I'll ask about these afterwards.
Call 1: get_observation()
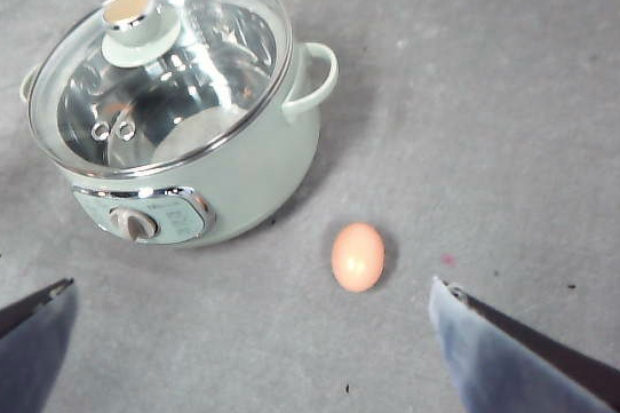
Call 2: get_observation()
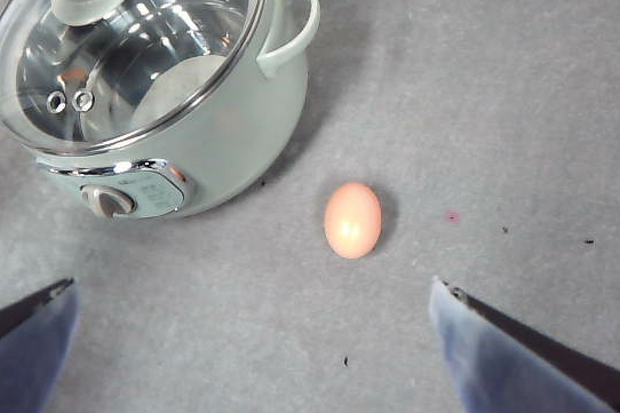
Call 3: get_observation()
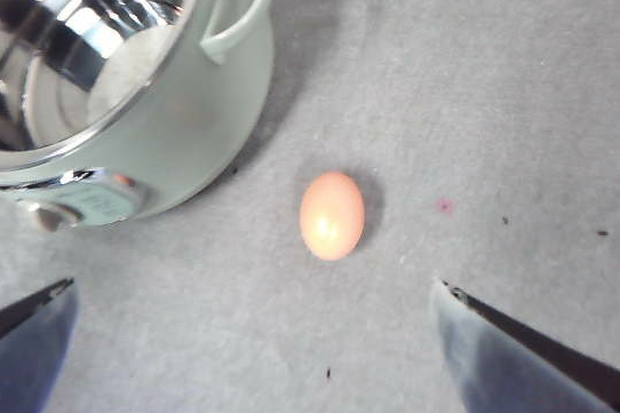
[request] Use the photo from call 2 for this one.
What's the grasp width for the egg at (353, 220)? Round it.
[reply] Around 4 centimeters across.
